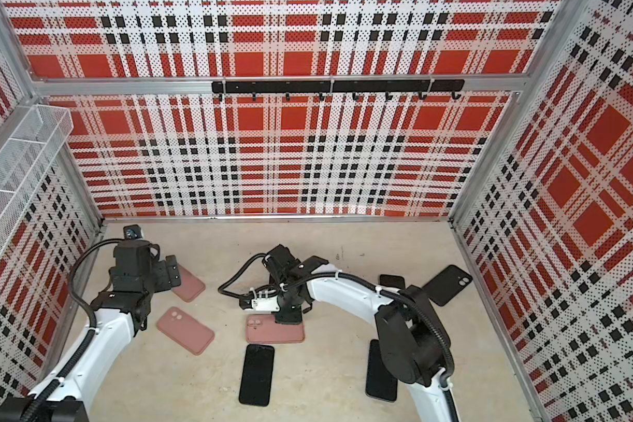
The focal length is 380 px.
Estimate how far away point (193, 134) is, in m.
1.047
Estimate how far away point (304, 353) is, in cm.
94.2
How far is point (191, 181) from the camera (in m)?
1.178
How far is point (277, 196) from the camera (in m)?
1.245
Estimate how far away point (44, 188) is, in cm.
99.8
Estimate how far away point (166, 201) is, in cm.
124.2
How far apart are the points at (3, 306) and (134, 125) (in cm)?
54.4
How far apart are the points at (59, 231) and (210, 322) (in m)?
0.503
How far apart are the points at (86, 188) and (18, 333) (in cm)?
47.5
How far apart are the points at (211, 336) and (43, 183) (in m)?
0.595
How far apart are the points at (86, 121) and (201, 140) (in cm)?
30.3
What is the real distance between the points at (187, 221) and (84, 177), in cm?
34.4
